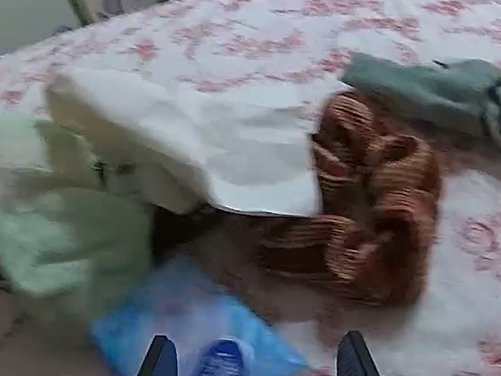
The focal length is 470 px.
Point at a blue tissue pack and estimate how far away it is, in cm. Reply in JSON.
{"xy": [208, 367], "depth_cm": 13.7}
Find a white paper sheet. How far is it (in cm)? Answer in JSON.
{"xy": [200, 141], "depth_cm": 15.2}
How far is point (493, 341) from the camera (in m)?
0.14
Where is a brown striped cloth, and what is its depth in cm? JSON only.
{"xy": [358, 209], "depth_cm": 16.7}
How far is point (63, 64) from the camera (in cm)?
41.7
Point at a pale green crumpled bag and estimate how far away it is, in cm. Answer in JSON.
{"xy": [58, 224], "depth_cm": 16.2}
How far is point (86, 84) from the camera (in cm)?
16.7
